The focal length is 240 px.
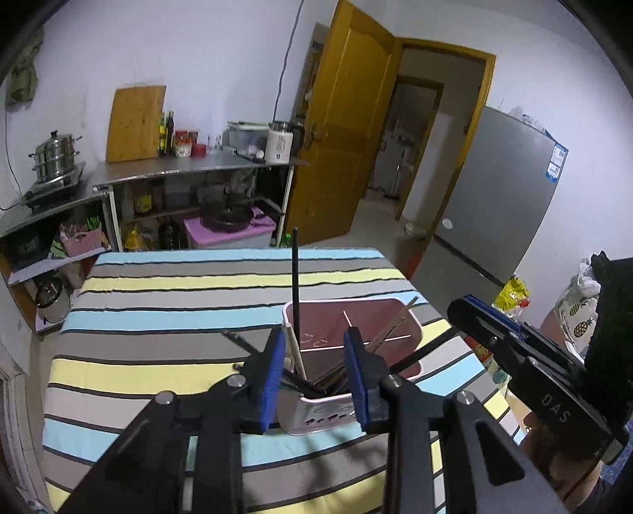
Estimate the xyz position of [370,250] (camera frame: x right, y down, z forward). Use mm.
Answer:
(165, -61, 690)

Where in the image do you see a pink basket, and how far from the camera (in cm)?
(412, 328), 25.7 cm

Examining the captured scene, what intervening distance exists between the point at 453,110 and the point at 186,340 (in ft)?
10.481

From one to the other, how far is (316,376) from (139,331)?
0.273m

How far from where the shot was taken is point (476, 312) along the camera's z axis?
12.3cm

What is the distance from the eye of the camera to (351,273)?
1.829 feet

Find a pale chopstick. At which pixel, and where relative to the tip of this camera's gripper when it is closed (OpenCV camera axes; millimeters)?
[295, 348], offset (-15, 31, 71)

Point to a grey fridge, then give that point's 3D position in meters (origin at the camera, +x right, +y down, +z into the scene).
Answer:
[503, 206], at (0.880, -0.303, 0.843)

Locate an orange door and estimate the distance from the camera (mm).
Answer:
[348,138], 1602 mm

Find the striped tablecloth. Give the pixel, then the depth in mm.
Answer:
(178, 301), 366 mm

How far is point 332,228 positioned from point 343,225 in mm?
145

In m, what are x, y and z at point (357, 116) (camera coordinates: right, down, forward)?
(0.325, -1.146, 1.513)

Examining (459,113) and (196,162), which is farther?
(459,113)

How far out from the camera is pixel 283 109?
4.844ft

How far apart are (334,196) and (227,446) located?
77.73 inches

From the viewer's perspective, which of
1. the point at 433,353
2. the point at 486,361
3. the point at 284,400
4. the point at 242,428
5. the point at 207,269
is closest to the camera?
the point at 242,428

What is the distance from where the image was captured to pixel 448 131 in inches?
86.00

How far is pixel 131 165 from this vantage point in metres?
0.878

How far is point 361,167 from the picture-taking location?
1.903 meters

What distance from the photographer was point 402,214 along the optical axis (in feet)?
10.119

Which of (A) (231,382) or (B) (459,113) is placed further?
(B) (459,113)

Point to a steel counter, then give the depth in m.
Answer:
[190, 170], 0.926 m

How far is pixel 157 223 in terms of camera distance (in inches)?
50.51
